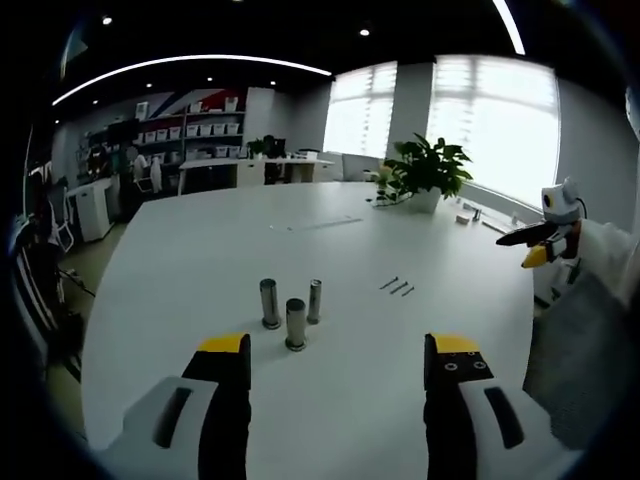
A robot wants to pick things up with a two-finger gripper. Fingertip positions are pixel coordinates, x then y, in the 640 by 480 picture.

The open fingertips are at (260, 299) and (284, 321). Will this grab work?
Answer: No

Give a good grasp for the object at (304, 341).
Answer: [[276, 323], [313, 325]]

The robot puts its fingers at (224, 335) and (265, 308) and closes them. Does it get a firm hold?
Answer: No

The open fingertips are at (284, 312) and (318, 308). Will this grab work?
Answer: No

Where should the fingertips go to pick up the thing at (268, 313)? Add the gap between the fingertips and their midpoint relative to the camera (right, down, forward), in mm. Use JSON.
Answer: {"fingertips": [[252, 304], [285, 302]], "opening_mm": 40, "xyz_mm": [-78, 71, 239]}

